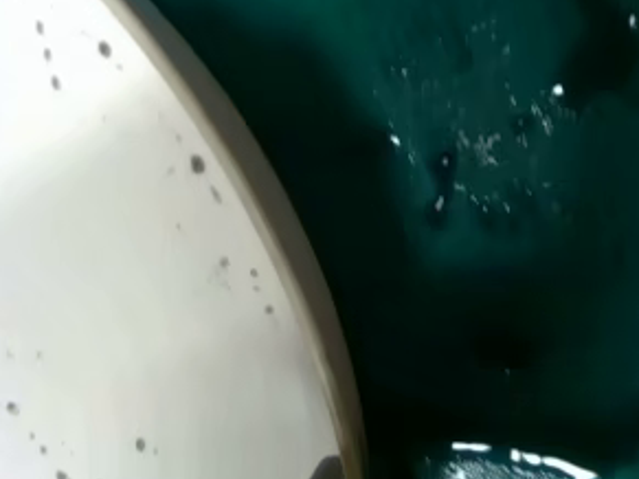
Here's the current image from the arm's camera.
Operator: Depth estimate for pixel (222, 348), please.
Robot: 0.107 metres
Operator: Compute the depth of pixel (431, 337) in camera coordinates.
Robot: 0.101 metres
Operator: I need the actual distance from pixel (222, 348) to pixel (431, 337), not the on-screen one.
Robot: 0.031 metres
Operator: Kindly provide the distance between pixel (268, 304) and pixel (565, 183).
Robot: 0.044 metres
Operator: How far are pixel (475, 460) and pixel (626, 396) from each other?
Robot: 0.024 metres
